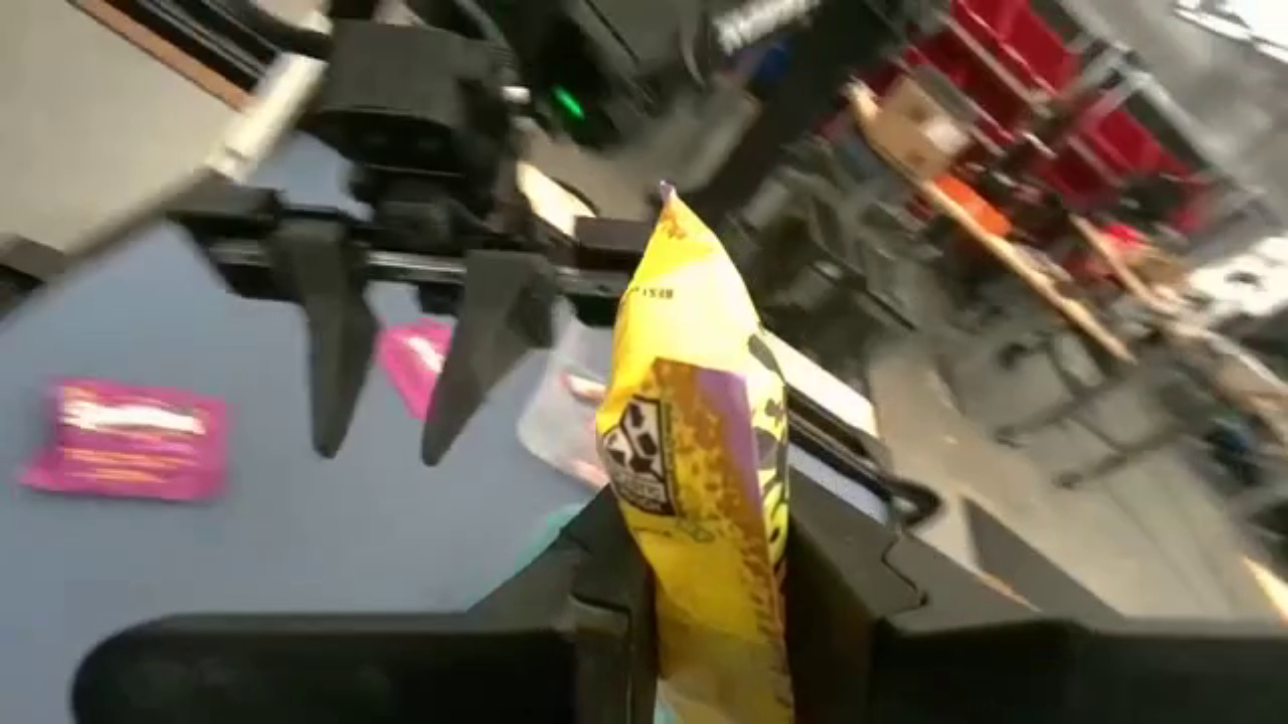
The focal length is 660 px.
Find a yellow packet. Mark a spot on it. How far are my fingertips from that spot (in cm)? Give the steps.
Where the fingertips would meet: pixel (712, 476), depth ≈ 10.9 cm
Yellow packet: pixel (691, 419), depth ≈ 7.0 cm
Forward = object depth − fingertip depth = 7.0 − 10.9 = -3.9 cm
Right of the fingertips ≈ -0.6 cm
Down from the fingertips ≈ -1.3 cm
Straight-line distance = √(forward² + right² + down²) = √((-3.9)² + (-0.6)² + (-1.3)²) = 4.2 cm
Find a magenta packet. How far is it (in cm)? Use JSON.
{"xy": [141, 435], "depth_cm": 35.4}
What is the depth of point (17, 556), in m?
0.302
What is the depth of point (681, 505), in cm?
7.4
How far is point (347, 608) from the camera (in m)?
0.371
